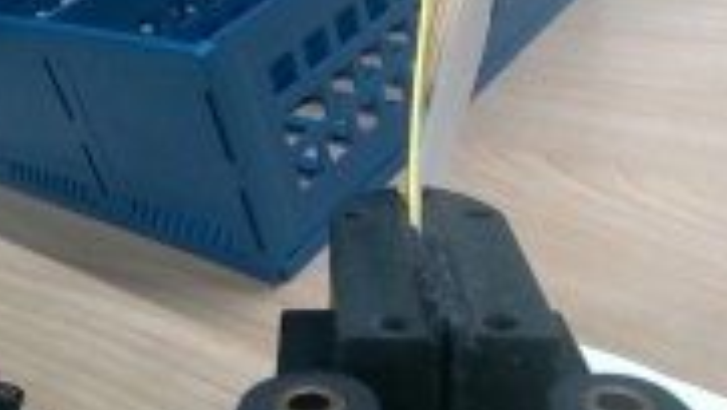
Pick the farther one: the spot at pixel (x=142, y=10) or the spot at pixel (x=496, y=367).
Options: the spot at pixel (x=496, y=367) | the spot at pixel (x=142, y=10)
the spot at pixel (x=142, y=10)
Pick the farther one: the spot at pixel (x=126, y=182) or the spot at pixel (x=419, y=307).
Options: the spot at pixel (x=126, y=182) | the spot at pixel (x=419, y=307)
the spot at pixel (x=126, y=182)
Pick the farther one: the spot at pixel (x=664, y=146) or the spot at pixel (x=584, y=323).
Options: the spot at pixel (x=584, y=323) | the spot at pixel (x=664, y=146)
the spot at pixel (x=664, y=146)
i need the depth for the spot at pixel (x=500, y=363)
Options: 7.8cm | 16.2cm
7.8cm
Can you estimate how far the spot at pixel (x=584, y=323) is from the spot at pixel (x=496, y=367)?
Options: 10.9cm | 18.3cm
18.3cm
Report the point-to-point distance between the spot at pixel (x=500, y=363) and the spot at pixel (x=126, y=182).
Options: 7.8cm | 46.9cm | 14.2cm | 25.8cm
25.8cm
